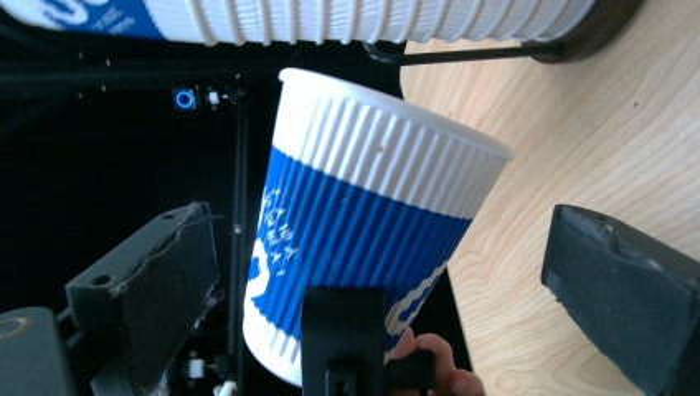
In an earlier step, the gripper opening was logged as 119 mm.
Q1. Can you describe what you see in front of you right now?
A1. A tilted blue and white ribbed cup is in the middle of the view, between two dark gripper jaws. More ribbed white and blue cupware lies along the top edge, and some fingers show near the bottom. The background is black on the left, with a pale tabletop on the right.

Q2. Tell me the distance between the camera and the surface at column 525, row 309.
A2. 11.5 inches.

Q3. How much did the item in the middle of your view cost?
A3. I can't tell its price from this photo.

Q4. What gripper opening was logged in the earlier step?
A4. The gripper opening was logged as 119 mm.

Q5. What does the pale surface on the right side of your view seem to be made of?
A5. Wood or wood-look laminate

